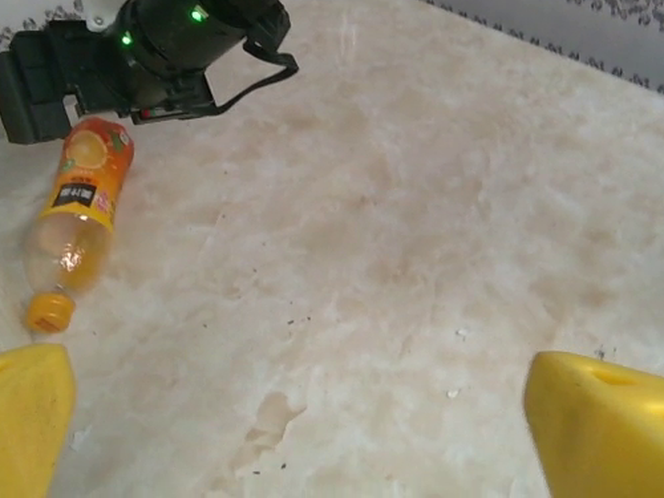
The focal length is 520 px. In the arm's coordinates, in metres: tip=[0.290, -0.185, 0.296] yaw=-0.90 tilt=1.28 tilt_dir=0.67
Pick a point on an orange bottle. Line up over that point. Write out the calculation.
Orange bottle: at (79, 210)
Spot straight below the gripper: below the image
Error right in the image ≈ -0.173 m
Error up in the image ≈ 0.242 m
Image right, in the arm's axes = (cos(yaw), sin(yaw)) = (cos(-0.90), sin(-0.90)) = (0.622, -0.783)
Image up, in the arm's axes = (-sin(yaw), cos(yaw)) = (0.783, 0.622)
Move = error right × image right + error up × image up = -0.173 × (0.622, -0.783) + 0.242 × (0.783, 0.622) = (0.082, 0.286) m
Target = tip + move = (0.290, -0.185) + (0.082, 0.286) = (0.372, 0.101) m
Distance to move = √(0.082² + 0.286²) = 0.298 m
Already lined up (within 0.02 m)? 0.298 ≥ 0.02, so no
